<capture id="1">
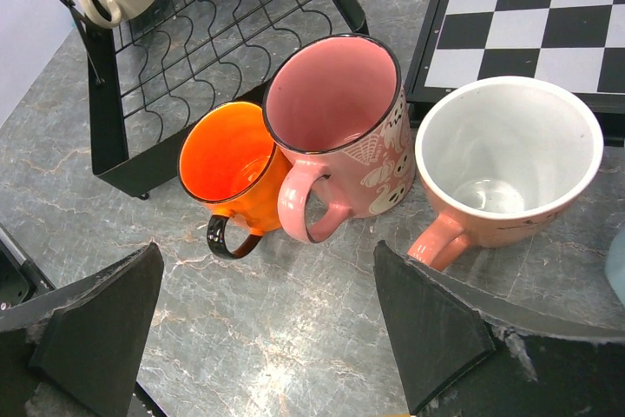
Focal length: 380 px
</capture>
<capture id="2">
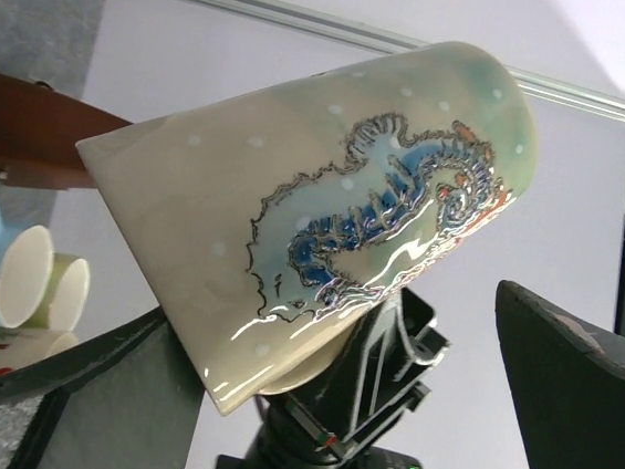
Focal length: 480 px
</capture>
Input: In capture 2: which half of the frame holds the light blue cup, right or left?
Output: left
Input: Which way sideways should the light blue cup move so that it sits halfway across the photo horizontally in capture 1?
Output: left
